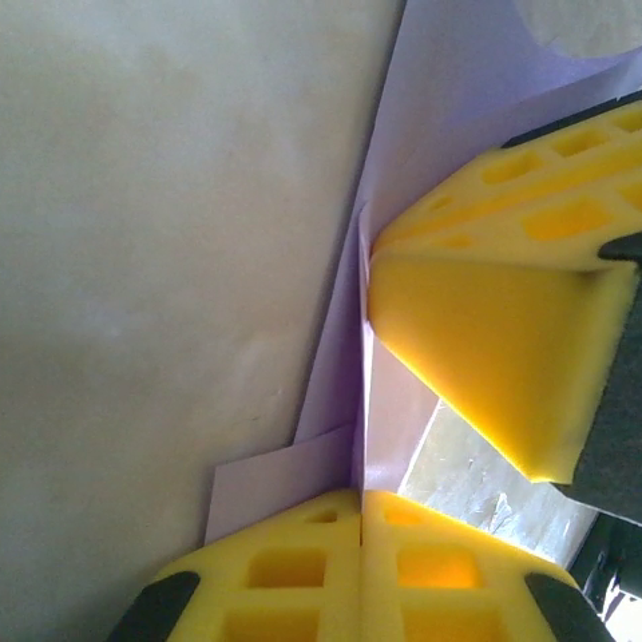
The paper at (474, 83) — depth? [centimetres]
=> about 10.8 centimeters
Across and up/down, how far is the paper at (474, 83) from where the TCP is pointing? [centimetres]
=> right by 2.3 centimeters / up by 6.9 centimeters
